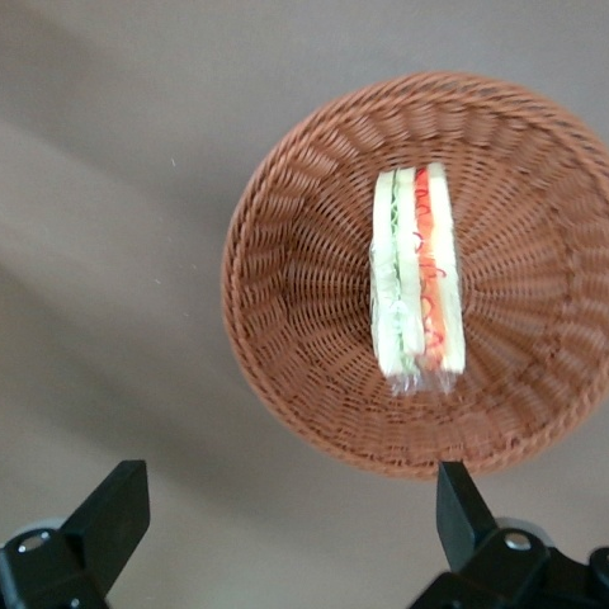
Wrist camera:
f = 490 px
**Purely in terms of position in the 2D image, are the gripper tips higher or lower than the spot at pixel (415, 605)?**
Higher.

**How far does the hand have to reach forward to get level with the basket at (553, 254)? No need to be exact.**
8 inches.

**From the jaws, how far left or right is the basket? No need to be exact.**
7 inches right.

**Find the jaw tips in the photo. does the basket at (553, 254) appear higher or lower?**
Higher.

